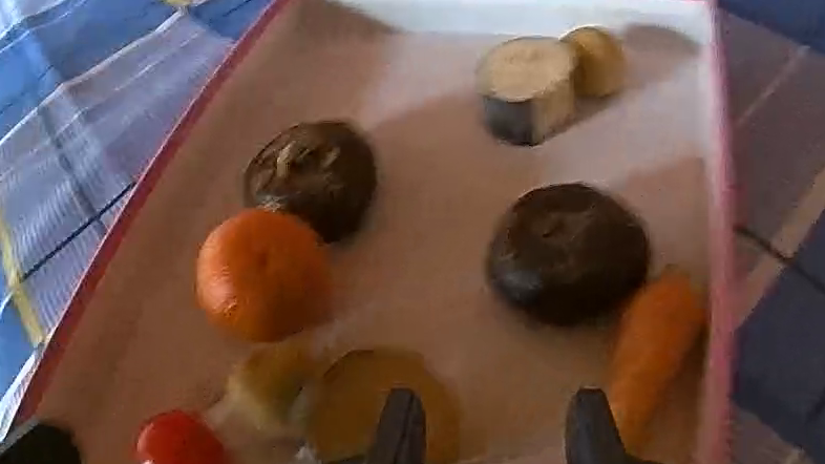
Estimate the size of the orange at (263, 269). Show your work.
Actual span ~ 3.6 cm
Edge pixels: (263, 209), (263, 341)
Span in the image = 341 - 209 = 132 px
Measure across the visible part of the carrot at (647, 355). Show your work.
Actual span ~ 1.7 cm
Edge pixels: (617, 339), (676, 371)
Span in the image = sqrt((676 - 617)**2 + (371 - 339)**2) = 67 px
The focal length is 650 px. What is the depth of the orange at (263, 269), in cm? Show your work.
Depth = focal length * actual span / span in the image = 650 * 3.6 / 132 = 17.7 cm
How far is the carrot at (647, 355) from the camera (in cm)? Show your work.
Depth = focal length * actual span / span in the image = 650 * 1.7 / 67 = 16.5 cm
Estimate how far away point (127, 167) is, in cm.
24.8
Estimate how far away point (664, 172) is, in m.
0.21
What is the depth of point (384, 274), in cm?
19.8
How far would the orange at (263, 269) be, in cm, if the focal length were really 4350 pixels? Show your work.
Depth = focal length * actual span / span in the image = 4350 * 3.6 / 132 = 118.6 cm
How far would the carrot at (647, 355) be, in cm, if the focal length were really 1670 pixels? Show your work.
Depth = focal length * actual span / span in the image = 1670 * 1.7 / 67 = 42.4 cm
